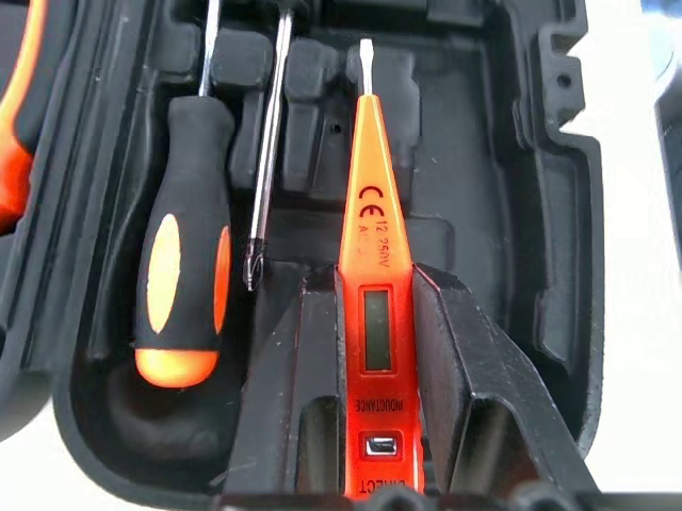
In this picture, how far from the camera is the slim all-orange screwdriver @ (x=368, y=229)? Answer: It's 96 millimeters away.
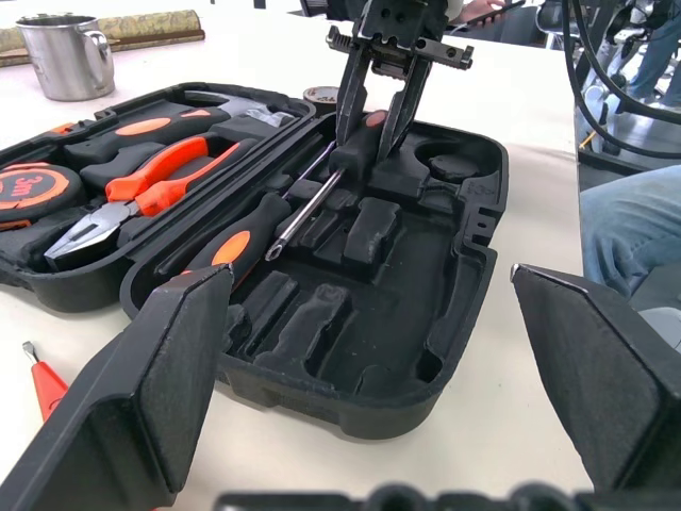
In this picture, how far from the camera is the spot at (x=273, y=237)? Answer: It's 219 millimeters away.
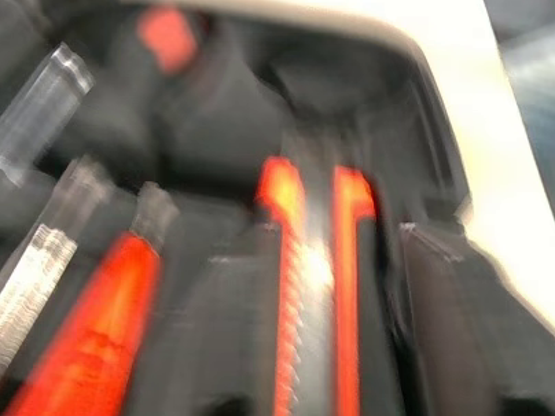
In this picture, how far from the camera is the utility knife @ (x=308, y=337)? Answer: It's 106 millimeters away.
